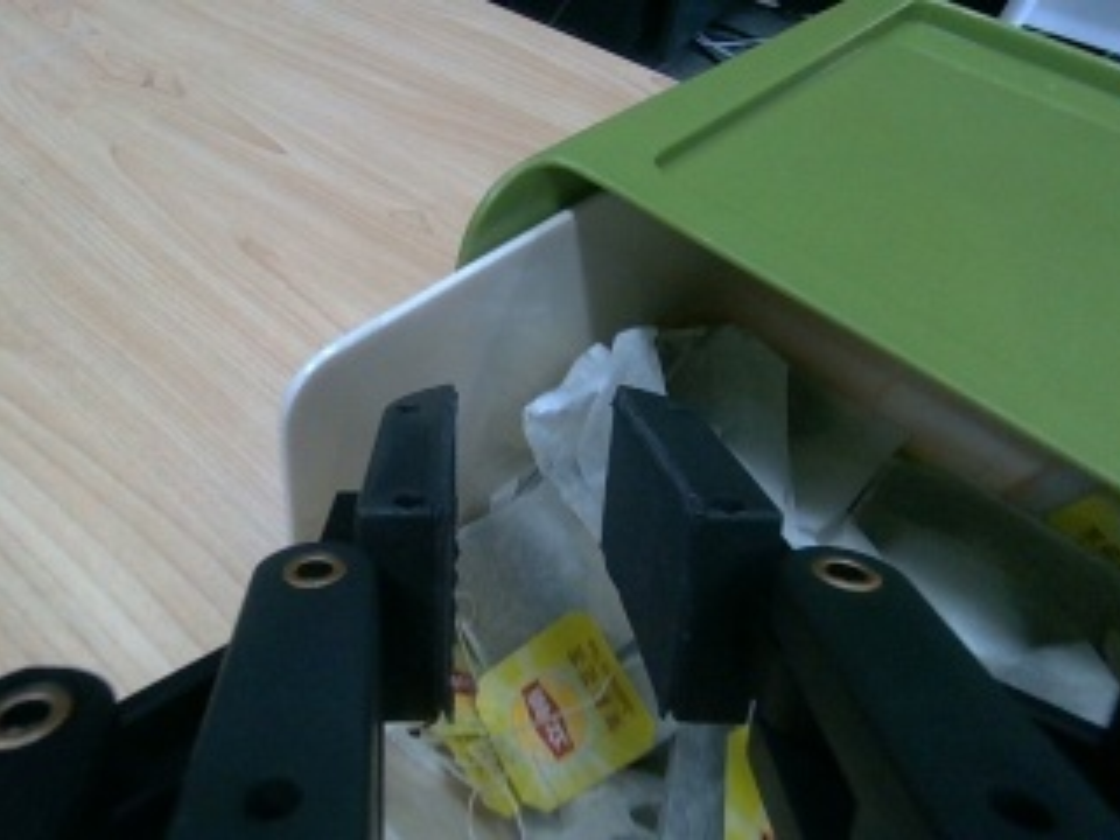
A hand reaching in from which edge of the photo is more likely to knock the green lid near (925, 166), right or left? right
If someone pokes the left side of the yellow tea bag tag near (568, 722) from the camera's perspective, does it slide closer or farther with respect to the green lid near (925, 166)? closer
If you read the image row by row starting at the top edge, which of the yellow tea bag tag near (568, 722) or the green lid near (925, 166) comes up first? the green lid
